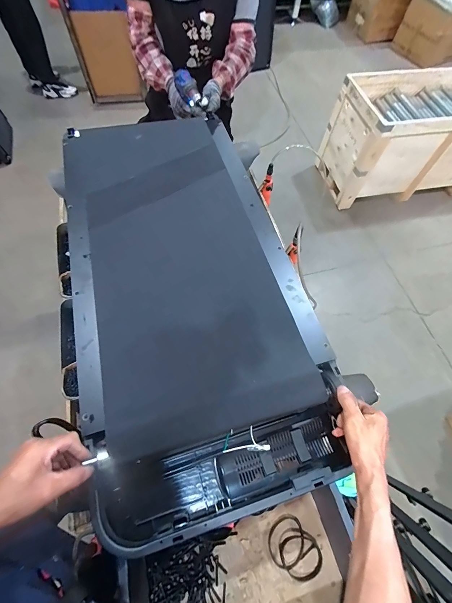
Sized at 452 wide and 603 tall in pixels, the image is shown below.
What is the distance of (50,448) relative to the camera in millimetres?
373

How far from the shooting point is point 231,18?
0.979 meters

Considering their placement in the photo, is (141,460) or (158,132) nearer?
(141,460)

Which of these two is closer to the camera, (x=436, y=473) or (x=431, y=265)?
(x=436, y=473)

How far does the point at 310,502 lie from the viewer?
73.4 centimetres

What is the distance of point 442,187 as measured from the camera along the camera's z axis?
2.017 m

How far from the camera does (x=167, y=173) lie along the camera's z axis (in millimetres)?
731

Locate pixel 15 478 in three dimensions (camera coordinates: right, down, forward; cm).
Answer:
(-26.3, 22.1, 34.8)

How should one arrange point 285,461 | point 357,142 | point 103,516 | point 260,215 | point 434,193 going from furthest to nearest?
point 434,193 > point 357,142 > point 260,215 > point 285,461 > point 103,516

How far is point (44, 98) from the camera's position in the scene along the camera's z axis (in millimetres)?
2052

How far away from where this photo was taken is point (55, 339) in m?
1.534

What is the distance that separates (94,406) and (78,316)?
18.4 centimetres

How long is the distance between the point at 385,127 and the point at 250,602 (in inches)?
78.91

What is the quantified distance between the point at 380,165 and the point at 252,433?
5.994ft

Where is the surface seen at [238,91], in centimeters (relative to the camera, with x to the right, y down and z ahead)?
(9.8, -170.9, 227.0)

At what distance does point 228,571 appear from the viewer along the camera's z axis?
2.156 feet

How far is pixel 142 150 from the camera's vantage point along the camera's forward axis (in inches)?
32.59

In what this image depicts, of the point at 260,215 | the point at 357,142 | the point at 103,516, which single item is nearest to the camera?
the point at 103,516

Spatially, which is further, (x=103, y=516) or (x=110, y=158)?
(x=110, y=158)

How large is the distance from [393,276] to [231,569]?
5.622ft

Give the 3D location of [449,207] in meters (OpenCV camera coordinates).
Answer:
(1.600, -0.671, 1.998)

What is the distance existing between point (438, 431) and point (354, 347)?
1.786 feet

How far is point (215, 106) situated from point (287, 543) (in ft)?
4.276
